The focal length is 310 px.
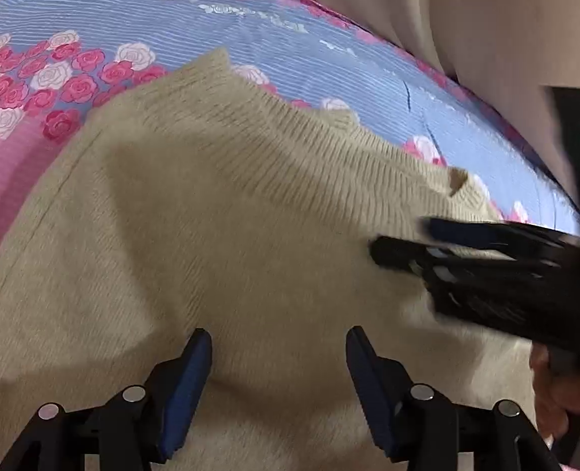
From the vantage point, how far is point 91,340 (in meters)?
0.12

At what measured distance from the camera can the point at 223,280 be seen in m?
0.15

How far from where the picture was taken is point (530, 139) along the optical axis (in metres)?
0.41

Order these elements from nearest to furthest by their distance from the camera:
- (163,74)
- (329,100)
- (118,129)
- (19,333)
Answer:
(19,333) → (118,129) → (163,74) → (329,100)

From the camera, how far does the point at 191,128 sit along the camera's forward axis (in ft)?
0.57

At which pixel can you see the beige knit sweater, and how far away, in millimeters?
(228, 247), 158 millimeters

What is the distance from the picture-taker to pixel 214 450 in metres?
0.12

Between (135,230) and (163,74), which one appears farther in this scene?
(163,74)

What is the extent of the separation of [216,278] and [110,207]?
6.9cm

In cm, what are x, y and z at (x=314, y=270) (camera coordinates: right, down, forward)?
(1.3, 1.9, 16.9)

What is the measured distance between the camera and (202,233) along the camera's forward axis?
0.16 metres

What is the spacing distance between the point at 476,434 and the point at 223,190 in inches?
6.31

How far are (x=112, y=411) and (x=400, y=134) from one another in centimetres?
32.3

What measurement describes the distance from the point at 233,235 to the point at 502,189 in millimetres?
377

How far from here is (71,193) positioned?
0.14 metres

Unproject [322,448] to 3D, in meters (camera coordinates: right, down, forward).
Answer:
(0.018, 0.110, 0.133)

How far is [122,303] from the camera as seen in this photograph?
0.13m
